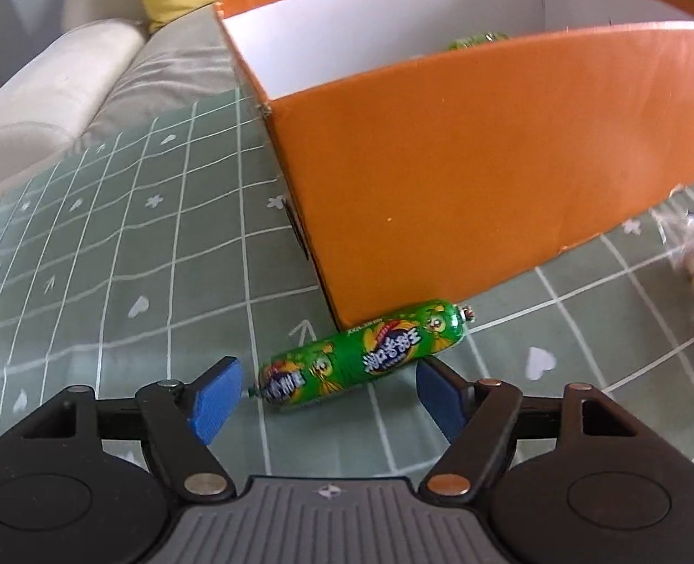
How far from the camera would you say point 576,211 is? -> 16.7 cm
Tell me the distance from the viewpoint to point 196,447. -> 7.1 cm
What's the z-distance of point 8,125 from the camera? -> 42.4 cm
Tell me how far into the scene point 144,283 sits, measured from the camera. -> 22.9 cm
